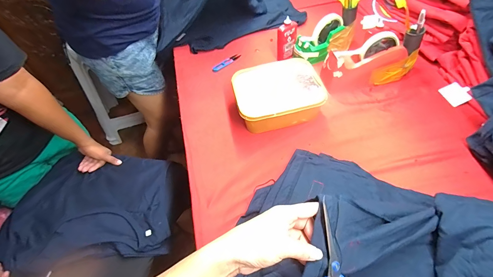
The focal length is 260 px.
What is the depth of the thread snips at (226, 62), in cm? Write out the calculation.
Edge pixels: (212, 71), (240, 54)
True span ≈ 9.9 cm
Span in the image = √((240 − 212)² + (71 − 54)²) = 33 px
Distance = focal length × true span / span in the image = 260 × 9.9 / 33 = 78.0 cm
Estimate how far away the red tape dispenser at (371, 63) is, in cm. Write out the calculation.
Edge pixels: (323, 63), (418, 54)
True span ≈ 23.1 cm
Span in the image = √((418 − 323)² + (63 − 54)²) = 95 px
Distance = focal length × true span / span in the image = 260 × 23.1 / 95 = 63.2 cm
